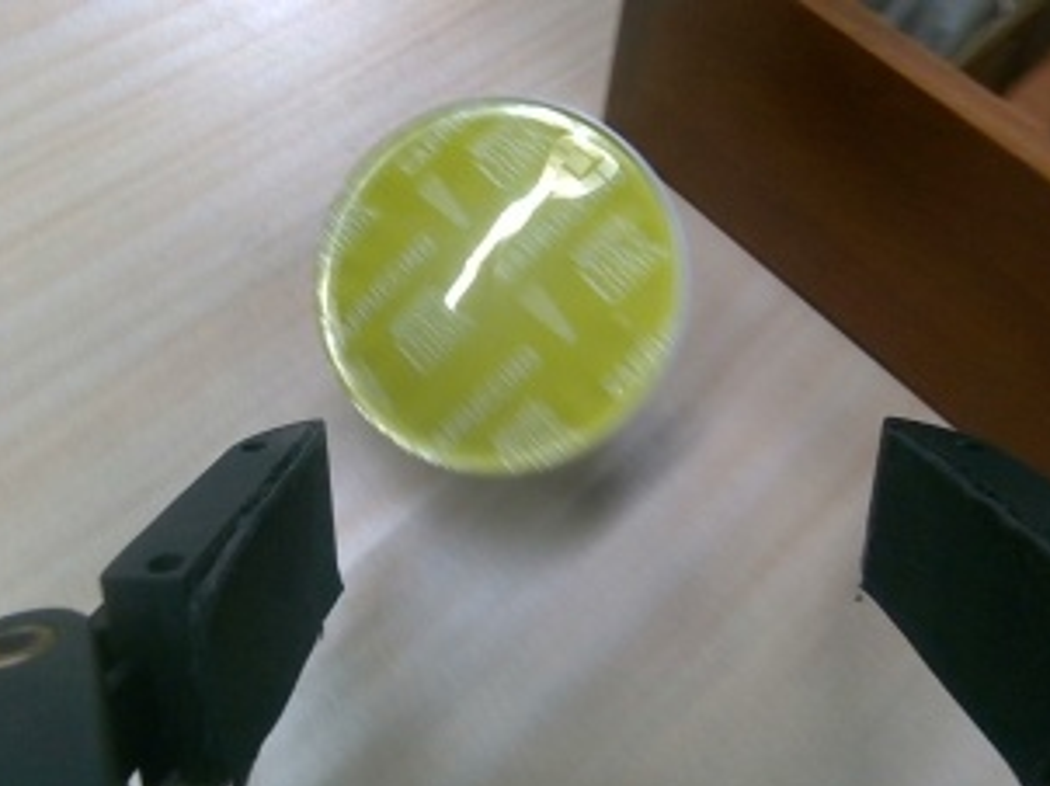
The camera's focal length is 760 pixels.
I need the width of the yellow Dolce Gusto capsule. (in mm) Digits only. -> 53
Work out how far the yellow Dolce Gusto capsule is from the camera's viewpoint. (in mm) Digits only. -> 109
